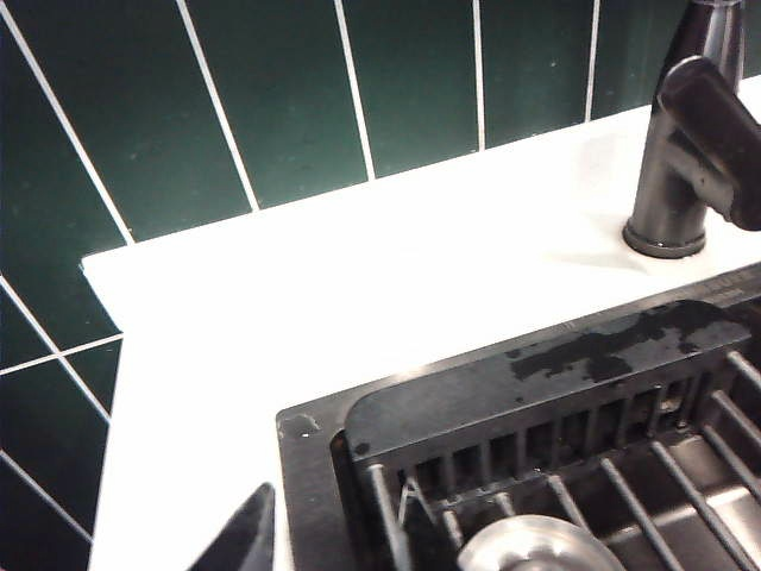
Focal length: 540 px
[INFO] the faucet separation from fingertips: 215 millimeters
